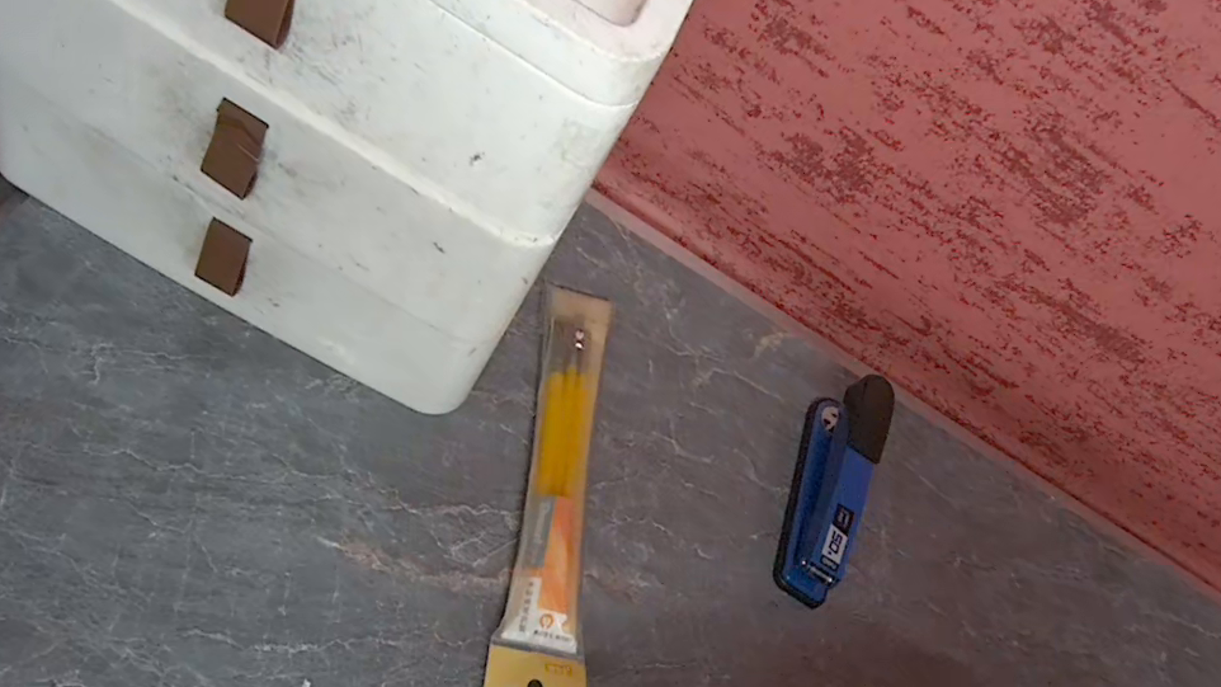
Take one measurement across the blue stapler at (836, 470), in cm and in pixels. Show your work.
Real size ≈ 14.5 cm
Edge pixels: (805, 604), (857, 381)
Size in the image = √((857 − 805)² + (604 − 381)²) = 229 px
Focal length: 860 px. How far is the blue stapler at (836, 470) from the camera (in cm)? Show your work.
Distance = focal length × real size / size in the image = 860 × 14.5 / 229 = 54.5 cm
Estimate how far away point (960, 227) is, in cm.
60.5
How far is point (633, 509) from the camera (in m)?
0.519
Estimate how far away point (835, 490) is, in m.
0.541
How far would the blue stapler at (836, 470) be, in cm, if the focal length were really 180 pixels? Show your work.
Distance = focal length × real size / size in the image = 180 × 14.5 / 229 = 11.4 cm
